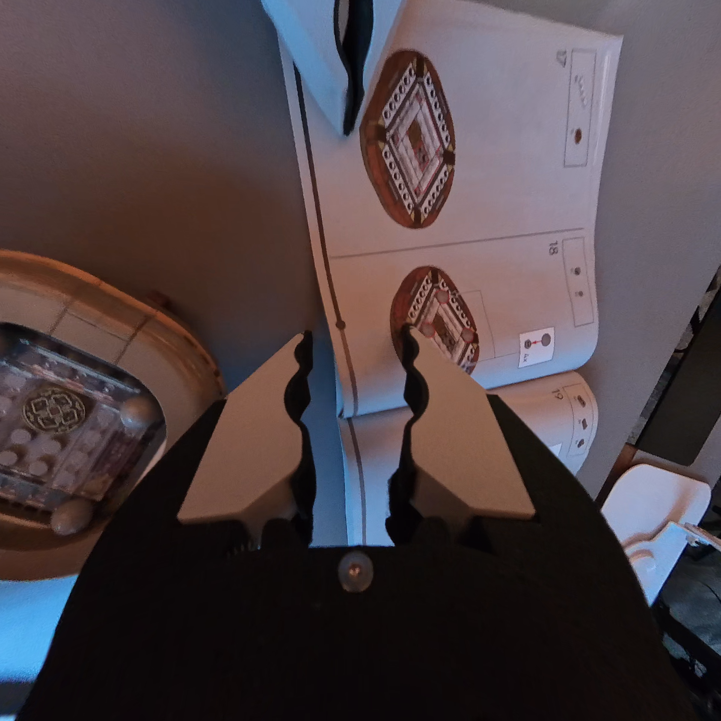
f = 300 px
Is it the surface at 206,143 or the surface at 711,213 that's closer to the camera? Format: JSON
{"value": "surface at 206,143"}

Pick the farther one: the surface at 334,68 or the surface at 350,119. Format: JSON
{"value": "surface at 350,119"}

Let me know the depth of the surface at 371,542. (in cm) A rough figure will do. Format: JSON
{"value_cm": 19}

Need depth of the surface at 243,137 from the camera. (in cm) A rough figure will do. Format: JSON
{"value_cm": 13}

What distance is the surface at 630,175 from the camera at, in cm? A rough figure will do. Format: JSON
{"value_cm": 19}

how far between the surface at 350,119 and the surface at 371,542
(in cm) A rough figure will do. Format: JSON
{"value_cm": 23}

